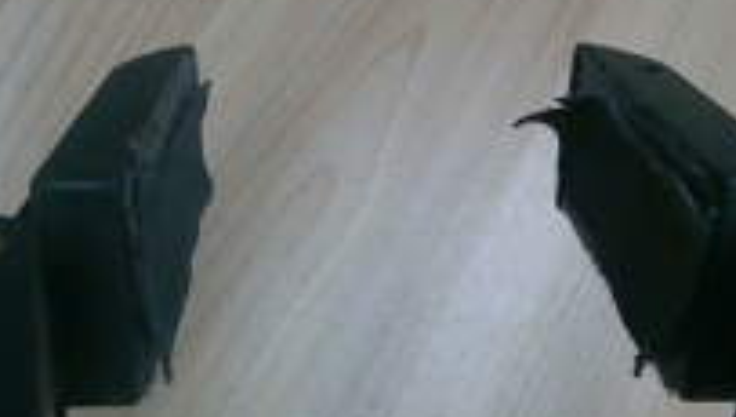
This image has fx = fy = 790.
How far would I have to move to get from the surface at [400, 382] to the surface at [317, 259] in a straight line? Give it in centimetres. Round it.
4
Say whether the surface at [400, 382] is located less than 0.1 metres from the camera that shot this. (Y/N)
N
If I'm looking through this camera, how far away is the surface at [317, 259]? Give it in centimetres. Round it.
20
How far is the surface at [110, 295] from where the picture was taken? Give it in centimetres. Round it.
8
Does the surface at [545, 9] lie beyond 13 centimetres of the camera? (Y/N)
Y
